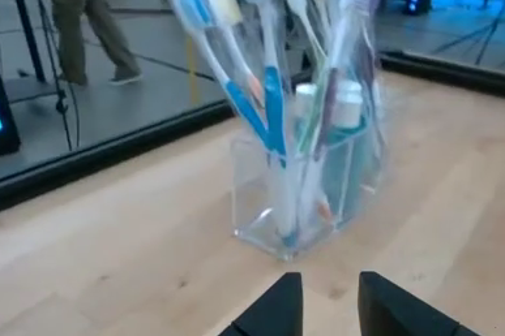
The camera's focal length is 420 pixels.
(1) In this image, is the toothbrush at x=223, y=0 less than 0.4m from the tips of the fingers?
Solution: yes
